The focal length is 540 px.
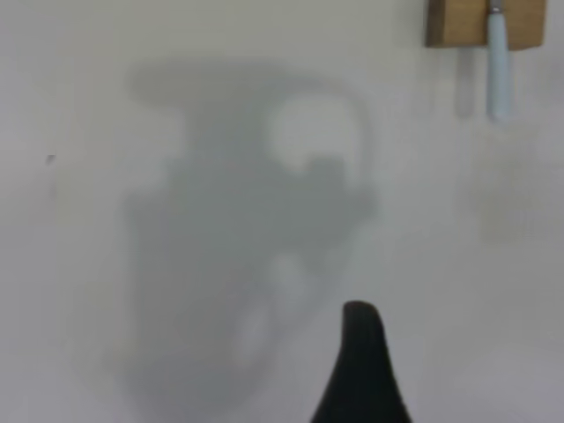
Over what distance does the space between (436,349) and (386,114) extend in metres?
0.165

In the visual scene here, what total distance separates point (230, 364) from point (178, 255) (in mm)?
83

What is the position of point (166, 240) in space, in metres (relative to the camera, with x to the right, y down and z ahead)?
(-0.079, 0.015, 0.354)

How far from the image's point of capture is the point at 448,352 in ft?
1.233

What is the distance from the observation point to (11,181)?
0.343 m

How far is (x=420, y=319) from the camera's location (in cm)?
37.1

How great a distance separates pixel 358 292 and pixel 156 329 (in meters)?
0.138

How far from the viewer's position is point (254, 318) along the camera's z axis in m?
0.365

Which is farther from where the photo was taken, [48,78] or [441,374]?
[441,374]

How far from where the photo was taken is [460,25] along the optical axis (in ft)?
1.035

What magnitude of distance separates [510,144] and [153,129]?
232mm

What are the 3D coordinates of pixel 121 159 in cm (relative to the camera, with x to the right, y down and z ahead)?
(-10.6, -3.7, 34.5)

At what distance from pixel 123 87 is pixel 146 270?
118mm

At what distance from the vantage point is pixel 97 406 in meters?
0.368

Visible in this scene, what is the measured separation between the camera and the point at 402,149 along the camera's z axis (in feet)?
1.160

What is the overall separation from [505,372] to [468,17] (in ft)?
0.781

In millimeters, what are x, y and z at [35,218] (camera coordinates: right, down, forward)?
(-161, 0, 347)

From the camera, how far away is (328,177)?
354 millimetres

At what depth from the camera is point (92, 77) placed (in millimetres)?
337
